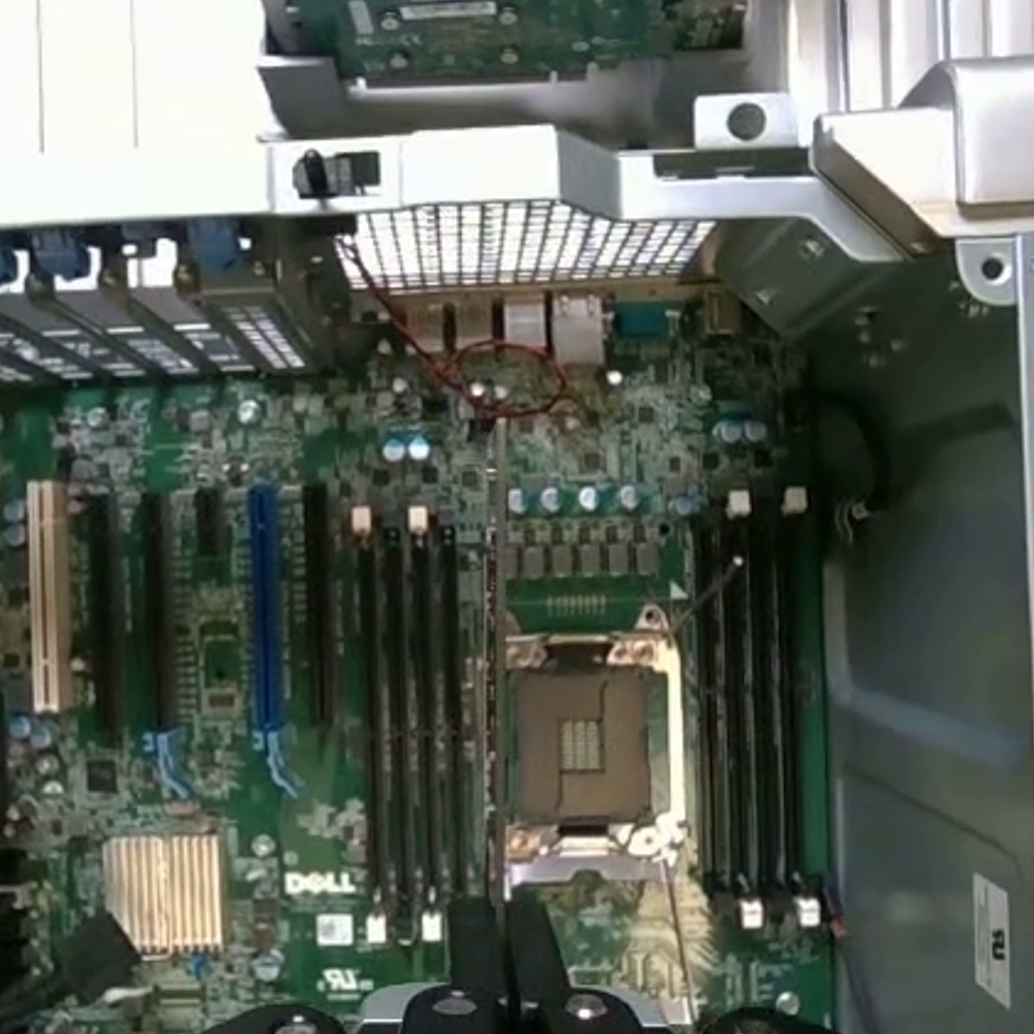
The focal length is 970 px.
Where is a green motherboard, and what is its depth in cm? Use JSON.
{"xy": [327, 590], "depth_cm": 36.4}
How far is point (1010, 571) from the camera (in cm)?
22.1
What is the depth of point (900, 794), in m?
0.305
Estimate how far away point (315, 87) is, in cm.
36.0
